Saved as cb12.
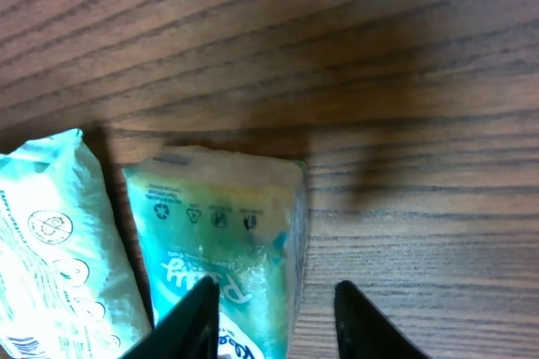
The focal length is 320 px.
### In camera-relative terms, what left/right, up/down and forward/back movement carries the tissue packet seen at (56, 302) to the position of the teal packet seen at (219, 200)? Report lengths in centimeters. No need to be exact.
8 cm right, 4 cm up, 4 cm back

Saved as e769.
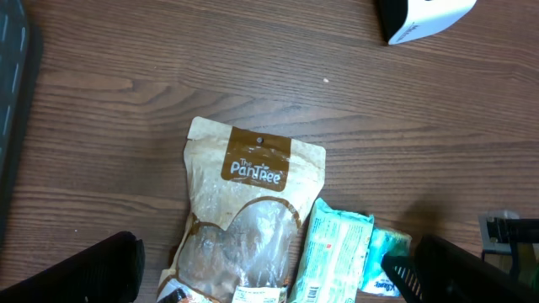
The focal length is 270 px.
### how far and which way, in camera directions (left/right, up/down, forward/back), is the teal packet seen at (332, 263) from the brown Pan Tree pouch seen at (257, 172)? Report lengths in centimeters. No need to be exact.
8 cm right, 11 cm down, 2 cm forward

